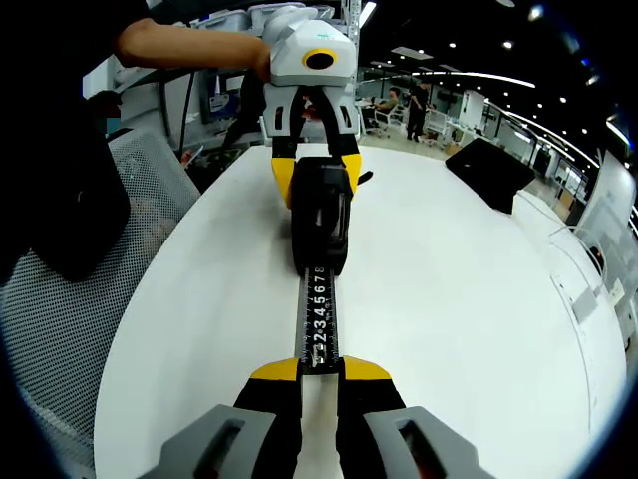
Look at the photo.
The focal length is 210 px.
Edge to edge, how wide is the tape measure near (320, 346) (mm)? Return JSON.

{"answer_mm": 22}

